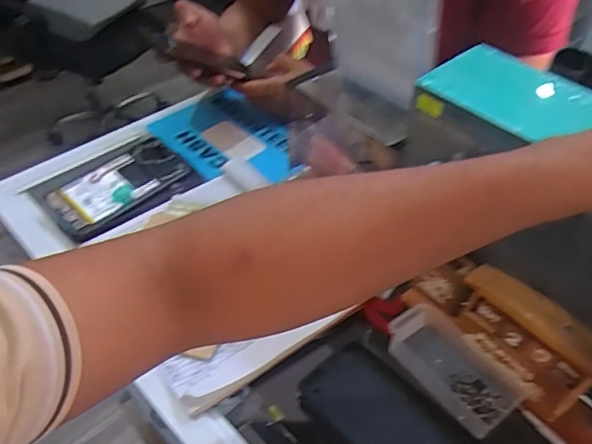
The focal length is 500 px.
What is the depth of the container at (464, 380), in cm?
45.1
